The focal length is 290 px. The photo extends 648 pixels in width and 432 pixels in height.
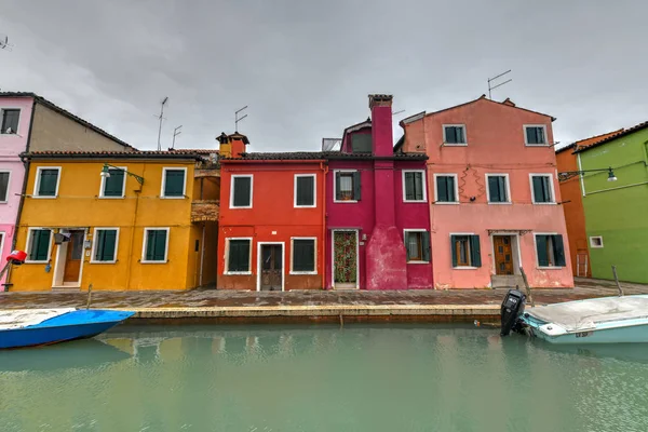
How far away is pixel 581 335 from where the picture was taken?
761 centimetres

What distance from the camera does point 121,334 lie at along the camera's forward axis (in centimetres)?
884

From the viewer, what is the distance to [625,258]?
48.1 ft

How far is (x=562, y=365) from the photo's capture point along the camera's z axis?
22.2ft

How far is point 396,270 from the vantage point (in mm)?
13180

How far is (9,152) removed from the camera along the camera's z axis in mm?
13703

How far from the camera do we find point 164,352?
7.53m

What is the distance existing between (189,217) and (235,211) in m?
2.24

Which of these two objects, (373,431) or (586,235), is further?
(586,235)

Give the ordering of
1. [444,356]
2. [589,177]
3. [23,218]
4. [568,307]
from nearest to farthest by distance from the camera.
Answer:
1. [444,356]
2. [568,307]
3. [23,218]
4. [589,177]

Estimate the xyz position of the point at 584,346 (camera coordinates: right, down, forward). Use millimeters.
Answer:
(7099, 3542, 7773)

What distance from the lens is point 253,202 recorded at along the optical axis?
1394 cm

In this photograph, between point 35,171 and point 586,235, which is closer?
point 35,171

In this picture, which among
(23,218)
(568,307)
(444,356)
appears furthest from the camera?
(23,218)

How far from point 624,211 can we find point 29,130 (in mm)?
30092

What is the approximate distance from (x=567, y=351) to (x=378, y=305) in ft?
16.7

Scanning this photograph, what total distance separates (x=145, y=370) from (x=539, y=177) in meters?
17.7

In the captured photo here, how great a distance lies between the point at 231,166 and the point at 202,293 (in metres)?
6.09

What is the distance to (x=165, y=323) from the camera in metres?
9.18

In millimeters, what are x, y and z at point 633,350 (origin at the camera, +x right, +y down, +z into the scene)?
(8062, 3503, 7441)

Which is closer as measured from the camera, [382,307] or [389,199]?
[382,307]

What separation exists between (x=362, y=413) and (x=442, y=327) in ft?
17.1

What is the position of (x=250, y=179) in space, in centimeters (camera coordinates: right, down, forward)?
(-366, -179, 1412)
